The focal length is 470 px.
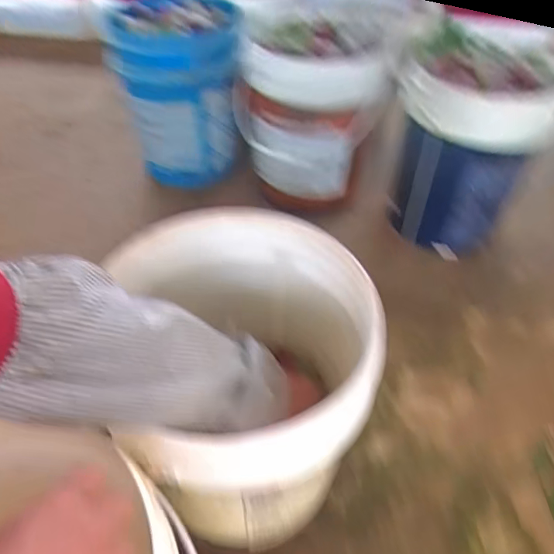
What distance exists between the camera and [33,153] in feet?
4.156

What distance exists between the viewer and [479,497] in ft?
2.264

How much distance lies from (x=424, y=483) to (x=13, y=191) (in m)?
1.226

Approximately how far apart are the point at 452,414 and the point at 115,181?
0.954m

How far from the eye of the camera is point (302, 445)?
0.395 metres

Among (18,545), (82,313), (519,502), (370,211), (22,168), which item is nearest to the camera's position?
(18,545)

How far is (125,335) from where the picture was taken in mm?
338

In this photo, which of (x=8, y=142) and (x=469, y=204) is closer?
(x=469, y=204)

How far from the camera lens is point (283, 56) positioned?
851 mm

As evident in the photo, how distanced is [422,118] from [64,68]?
3.492 ft

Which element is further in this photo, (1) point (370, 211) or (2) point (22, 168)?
(2) point (22, 168)

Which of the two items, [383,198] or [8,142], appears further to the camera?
[8,142]

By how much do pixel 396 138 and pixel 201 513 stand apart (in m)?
0.743

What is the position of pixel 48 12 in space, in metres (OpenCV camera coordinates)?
(-0.664, -0.767, 1.365)

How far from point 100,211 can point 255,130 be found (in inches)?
19.94

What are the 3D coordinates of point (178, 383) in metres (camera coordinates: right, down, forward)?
(-0.081, 0.088, 0.385)

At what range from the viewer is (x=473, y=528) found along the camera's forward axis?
0.657 metres

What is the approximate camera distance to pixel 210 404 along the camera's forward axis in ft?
1.366

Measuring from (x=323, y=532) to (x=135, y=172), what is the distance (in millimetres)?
926

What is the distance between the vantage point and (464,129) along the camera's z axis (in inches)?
34.05

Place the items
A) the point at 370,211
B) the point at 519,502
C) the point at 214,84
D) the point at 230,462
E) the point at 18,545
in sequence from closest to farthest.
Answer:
the point at 18,545 → the point at 230,462 → the point at 519,502 → the point at 214,84 → the point at 370,211

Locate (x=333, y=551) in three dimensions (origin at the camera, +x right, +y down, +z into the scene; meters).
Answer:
(0.076, 0.370, 0.634)

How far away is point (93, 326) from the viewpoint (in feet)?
1.042
